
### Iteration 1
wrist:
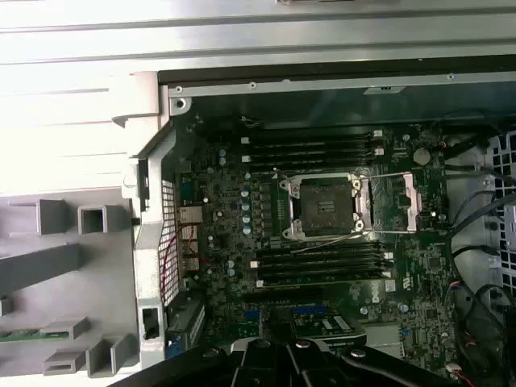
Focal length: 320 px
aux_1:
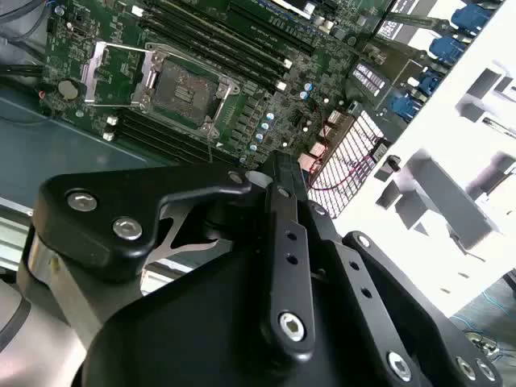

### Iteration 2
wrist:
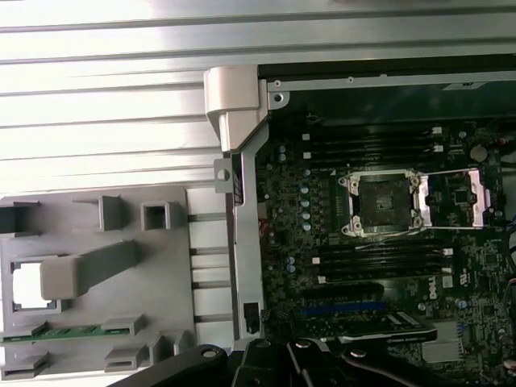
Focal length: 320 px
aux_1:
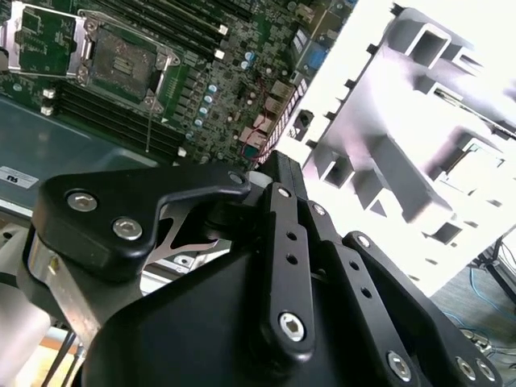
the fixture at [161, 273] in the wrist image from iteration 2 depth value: 372 millimetres

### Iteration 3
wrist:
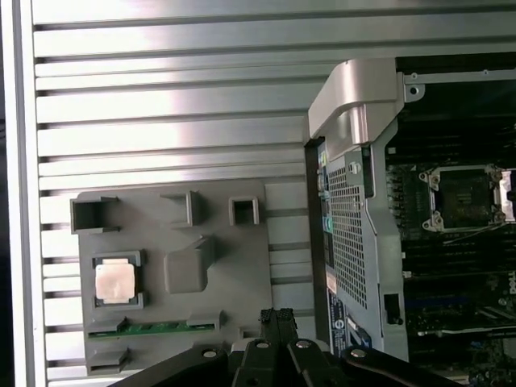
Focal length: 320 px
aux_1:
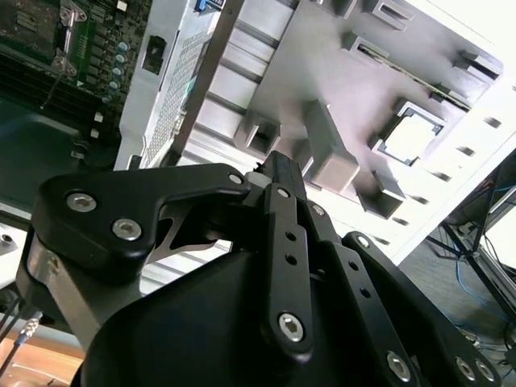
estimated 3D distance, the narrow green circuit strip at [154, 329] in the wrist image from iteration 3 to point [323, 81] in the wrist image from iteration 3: 346 millimetres
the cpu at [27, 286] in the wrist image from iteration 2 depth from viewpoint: 352 millimetres
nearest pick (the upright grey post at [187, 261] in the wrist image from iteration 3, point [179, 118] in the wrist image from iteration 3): the upright grey post at [187, 261] in the wrist image from iteration 3
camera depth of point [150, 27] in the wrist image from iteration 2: 386 millimetres
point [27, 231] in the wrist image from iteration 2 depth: 368 millimetres
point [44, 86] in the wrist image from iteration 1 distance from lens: 382 millimetres
